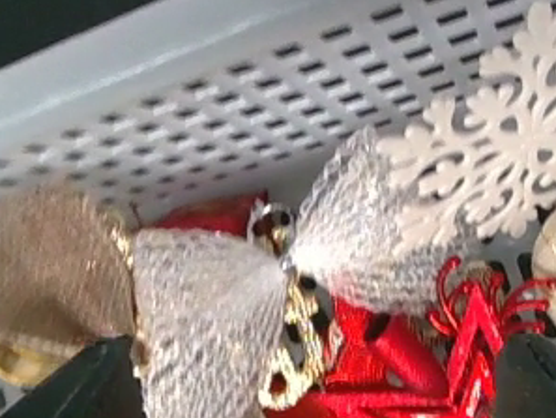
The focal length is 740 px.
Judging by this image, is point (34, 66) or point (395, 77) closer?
point (34, 66)

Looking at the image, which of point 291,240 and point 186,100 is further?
point 291,240

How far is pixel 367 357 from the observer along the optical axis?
8.24 inches

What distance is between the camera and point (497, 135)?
0.169 m

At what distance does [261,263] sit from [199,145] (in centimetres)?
3.5

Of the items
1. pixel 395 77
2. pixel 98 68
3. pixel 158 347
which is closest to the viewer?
pixel 98 68

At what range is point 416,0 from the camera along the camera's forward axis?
0.132 m

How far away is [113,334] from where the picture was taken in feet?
0.625

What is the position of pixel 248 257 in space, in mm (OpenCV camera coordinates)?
(-8, 12, 195)

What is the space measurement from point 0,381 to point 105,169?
8.3cm

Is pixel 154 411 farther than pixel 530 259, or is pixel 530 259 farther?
pixel 530 259

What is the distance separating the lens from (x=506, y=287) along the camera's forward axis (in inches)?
8.47

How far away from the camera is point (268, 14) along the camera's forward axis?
0.128 meters

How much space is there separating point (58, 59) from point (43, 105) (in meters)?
0.011

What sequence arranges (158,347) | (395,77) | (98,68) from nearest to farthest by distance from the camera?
(98,68) → (395,77) → (158,347)

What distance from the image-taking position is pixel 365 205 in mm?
186

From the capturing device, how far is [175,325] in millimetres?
192

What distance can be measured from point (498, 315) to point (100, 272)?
10.7 cm

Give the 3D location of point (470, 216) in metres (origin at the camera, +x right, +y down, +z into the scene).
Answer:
(0.050, 0.002, 0.191)

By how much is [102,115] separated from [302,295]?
85 millimetres

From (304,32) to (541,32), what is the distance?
53 mm

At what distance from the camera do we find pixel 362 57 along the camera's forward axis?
0.155 meters

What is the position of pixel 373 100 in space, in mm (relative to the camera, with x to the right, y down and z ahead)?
(24, -27, 181)
